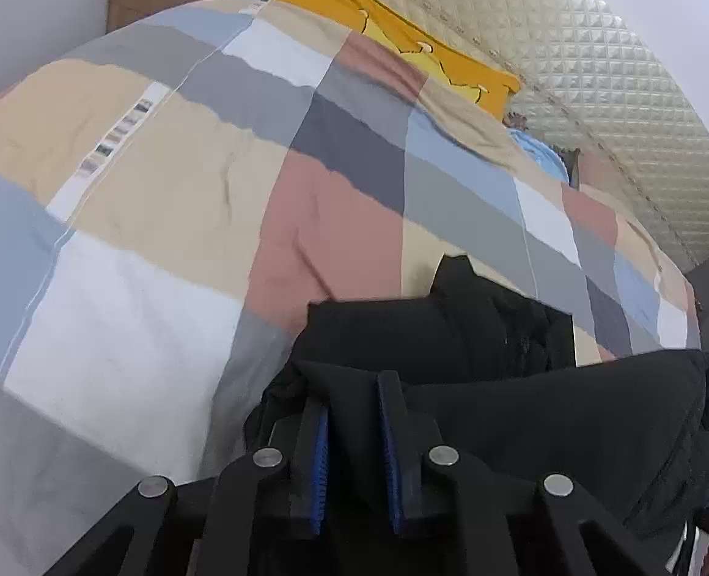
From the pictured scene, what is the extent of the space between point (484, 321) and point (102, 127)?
0.47m

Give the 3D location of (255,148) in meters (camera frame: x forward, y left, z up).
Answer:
(0.422, 0.120, 0.168)

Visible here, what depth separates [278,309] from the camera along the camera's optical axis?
334 mm

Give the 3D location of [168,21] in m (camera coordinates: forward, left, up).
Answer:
(0.484, 0.331, 0.476)

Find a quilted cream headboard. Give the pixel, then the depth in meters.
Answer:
(543, 18), 0.733 meters

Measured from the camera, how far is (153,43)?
438 mm

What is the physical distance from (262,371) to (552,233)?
657 mm

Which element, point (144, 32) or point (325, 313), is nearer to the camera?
point (325, 313)

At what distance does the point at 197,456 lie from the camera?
0.24m

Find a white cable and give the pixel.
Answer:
[54,250]

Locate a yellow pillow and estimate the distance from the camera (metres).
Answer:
[409,36], 0.739 metres

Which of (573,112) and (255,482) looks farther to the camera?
(573,112)

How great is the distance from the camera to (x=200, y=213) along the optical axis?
34.2 centimetres

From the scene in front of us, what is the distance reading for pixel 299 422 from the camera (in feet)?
0.32

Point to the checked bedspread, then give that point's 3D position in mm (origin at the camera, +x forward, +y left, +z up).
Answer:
(145, 177), at (330, 213, 112)

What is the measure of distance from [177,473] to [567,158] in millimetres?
1181

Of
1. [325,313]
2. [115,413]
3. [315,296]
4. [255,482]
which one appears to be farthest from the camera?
[315,296]

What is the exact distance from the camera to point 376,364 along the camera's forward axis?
0.30 metres

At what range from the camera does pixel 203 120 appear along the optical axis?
40.4 cm

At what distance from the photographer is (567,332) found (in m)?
0.43

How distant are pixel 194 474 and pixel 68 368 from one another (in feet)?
0.41

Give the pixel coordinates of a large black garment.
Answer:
[513,384]
